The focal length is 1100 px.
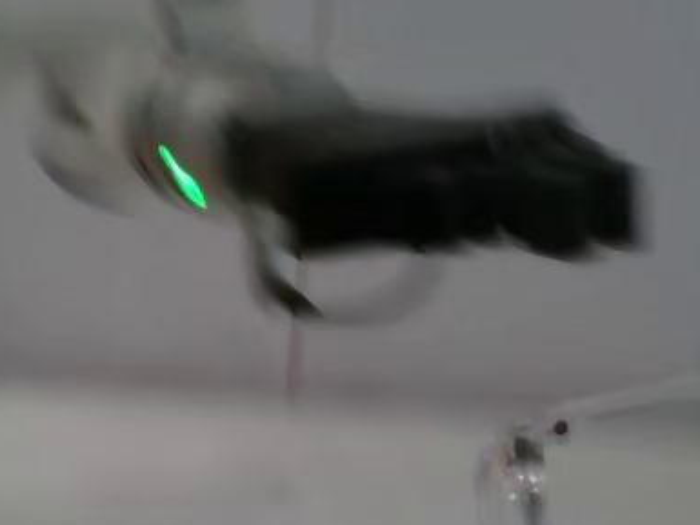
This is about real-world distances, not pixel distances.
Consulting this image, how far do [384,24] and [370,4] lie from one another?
0.056 feet

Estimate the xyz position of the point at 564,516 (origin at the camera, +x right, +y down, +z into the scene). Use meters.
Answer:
(0.150, 0.178, 0.779)

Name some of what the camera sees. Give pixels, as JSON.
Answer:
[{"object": "glasses hinge", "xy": [520, 456]}]

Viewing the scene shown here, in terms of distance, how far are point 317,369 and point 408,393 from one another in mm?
74

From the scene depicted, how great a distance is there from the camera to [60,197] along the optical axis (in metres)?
0.779

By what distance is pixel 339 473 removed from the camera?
2.564 ft

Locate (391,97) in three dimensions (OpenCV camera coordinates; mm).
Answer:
(30, -118, 785)

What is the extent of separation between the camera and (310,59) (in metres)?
0.770

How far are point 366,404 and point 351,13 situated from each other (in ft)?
0.973

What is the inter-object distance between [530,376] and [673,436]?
13.3 cm

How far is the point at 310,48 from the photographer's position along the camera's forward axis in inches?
30.21

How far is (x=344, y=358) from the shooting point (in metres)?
0.839

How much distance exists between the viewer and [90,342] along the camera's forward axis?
0.812m

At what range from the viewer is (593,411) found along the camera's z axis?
0.870 m

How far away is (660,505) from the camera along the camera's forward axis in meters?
0.833
